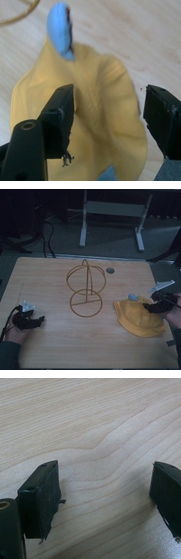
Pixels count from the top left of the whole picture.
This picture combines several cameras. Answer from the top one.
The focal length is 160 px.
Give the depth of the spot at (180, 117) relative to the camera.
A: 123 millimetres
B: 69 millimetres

B

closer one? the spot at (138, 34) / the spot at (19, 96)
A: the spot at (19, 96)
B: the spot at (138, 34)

A

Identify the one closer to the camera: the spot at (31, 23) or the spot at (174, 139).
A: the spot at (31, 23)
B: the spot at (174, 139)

B

